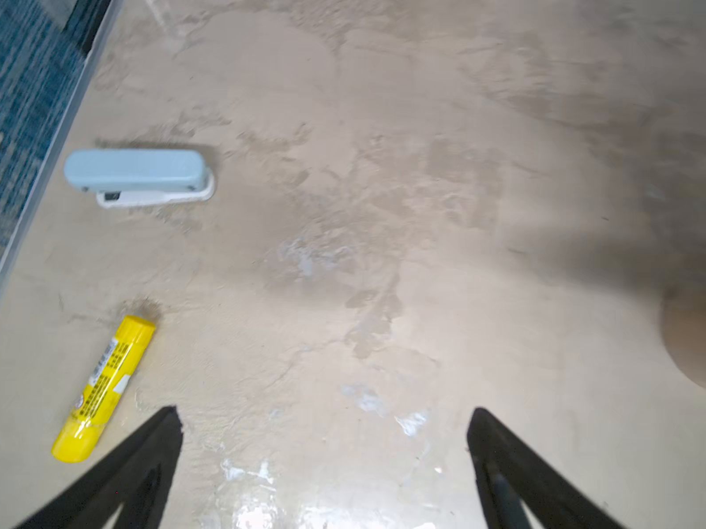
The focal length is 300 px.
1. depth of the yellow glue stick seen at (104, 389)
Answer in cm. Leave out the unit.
20.8
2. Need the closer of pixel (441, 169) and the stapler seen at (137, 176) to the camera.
stapler seen at (137, 176)
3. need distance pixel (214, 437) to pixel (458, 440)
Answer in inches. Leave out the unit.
7.4
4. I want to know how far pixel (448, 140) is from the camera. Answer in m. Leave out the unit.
0.301
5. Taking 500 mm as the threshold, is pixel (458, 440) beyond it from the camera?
No
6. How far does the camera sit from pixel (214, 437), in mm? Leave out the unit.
223
